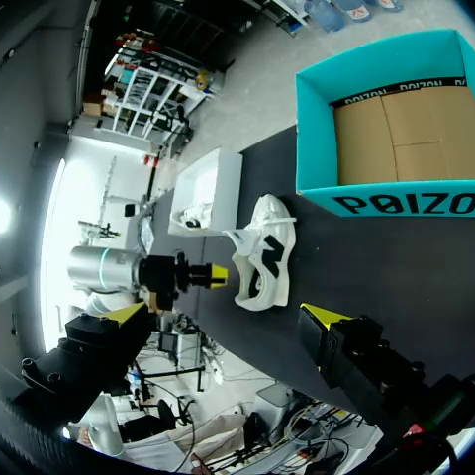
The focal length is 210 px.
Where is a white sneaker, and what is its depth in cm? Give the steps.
Position in the image: (264, 242)
Endpoints: (232, 257), (292, 248)
Size in pixels = sqrt((292 - 232)^2 + (257 - 248)^2) = 61 px
Actual size: about 14.2 cm
Distance from the camera = focal length * actual size / size in pixels = 210 * 14.2 / 61 = 48.9 cm
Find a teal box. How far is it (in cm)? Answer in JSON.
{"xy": [336, 73], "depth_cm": 29.1}
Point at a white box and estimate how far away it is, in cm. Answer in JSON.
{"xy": [220, 192], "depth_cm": 65.9}
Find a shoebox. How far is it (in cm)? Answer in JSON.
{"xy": [378, 99], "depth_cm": 30.1}
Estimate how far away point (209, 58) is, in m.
3.16
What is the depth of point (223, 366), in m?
1.78
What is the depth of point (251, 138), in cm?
202.7
